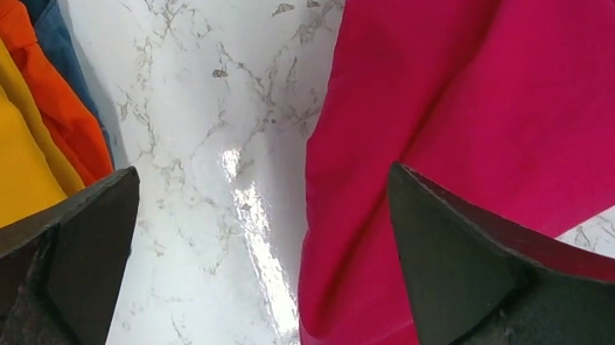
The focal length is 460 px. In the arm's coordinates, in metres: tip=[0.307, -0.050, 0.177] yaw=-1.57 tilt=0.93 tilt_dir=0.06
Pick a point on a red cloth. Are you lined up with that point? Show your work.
Red cloth: at (483, 64)
Where the gripper would land, going straight down: (283, 157)
Error right in the picture ≈ 0.103 m
Error up in the picture ≈ 0.047 m
Picture right, in the arm's axes = (cos(yaw), sin(yaw)) = (cos(-1.57), sin(-1.57)) = (0.001, -1.000)
Picture up, in the arm's axes = (-sin(yaw), cos(yaw)) = (1.000, 0.001)
Move = error right * picture right + error up * picture up = 0.103 * (0.001, -1.000) + 0.047 * (1.000, 0.001) = (0.047, -0.103) m
Target = tip + move = (0.307, -0.050) + (0.047, -0.103) = (0.354, -0.153) m
Length of the move = sqrt(0.047^2 + (-0.103)^2) = 0.113 m
Lined up (within 0.02 m)? 0.113 >= 0.02, so no
